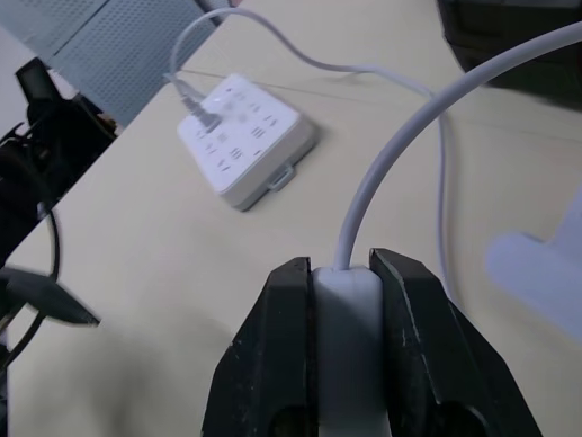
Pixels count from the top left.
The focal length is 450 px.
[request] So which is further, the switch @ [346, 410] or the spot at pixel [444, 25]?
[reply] The spot at pixel [444, 25] is deeper.
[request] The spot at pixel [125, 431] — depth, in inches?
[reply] 11.2 in.
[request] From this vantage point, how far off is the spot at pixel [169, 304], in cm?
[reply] Close to 33.8 cm.
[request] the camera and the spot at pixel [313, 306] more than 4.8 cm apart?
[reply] Yes
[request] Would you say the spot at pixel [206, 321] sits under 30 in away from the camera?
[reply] Yes
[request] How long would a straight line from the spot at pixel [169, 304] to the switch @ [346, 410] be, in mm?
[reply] My estimate is 282 mm.
